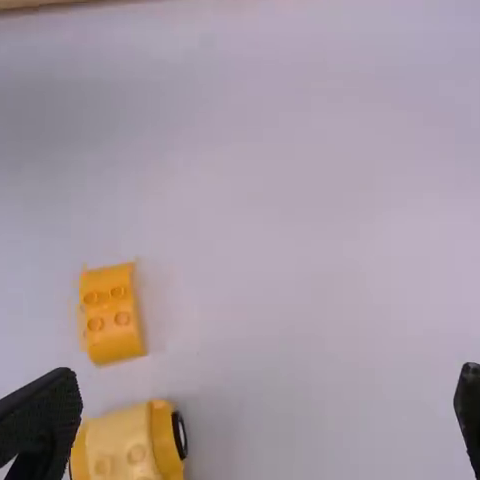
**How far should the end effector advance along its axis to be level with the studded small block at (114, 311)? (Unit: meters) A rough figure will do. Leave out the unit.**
0.13

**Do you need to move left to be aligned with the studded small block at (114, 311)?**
Yes.

